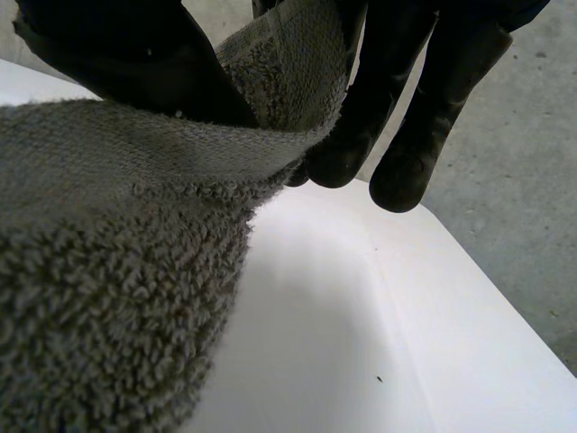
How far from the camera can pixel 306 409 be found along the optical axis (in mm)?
134

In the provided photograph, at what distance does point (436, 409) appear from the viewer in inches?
6.17

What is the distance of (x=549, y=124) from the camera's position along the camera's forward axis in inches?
19.93

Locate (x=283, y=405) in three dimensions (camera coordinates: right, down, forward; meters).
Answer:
(-0.001, 0.072, 0.132)

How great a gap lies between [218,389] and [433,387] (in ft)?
0.346

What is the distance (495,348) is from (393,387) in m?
0.109

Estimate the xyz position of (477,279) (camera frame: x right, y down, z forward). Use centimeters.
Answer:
(18.1, 6.2, 33.3)

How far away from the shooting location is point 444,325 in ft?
0.752

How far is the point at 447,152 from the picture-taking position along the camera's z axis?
20.93 inches

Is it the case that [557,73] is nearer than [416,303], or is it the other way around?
[416,303]

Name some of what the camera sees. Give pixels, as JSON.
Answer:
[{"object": "towel", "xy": [108, 271]}]

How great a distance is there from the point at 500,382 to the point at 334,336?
101mm

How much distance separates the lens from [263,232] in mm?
270

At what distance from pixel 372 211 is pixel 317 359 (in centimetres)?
28.1

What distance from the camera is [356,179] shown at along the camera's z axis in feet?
1.811

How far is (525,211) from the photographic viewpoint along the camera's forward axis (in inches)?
21.88

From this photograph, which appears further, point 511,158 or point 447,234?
point 511,158

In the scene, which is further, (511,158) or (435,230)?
(511,158)
